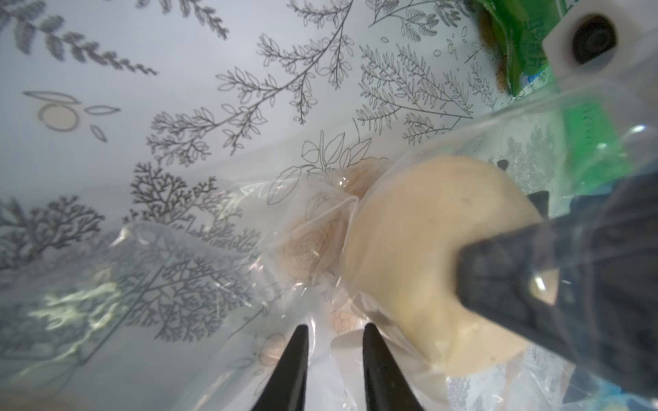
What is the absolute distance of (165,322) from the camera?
0.079m

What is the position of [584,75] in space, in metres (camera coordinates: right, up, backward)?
(0.117, 0.056, -0.108)

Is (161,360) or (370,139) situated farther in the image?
(370,139)

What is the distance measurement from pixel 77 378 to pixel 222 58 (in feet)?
0.351

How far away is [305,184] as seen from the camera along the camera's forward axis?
10.5 centimetres

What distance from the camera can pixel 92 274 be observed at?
0.070 meters

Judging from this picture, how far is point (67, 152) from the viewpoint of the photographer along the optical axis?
6.6 cm

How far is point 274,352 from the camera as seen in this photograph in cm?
9.9

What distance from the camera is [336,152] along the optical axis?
11.3 cm

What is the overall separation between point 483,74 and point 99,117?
230 mm

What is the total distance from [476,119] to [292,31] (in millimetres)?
150

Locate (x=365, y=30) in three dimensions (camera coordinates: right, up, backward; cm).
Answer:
(1.7, 8.5, -12.1)

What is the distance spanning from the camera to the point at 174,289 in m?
0.080

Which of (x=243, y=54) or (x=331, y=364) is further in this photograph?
(x=331, y=364)

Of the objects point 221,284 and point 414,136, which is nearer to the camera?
point 221,284

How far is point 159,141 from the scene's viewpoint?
0.254ft

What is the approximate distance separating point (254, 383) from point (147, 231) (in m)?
0.070

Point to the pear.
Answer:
[426, 249]
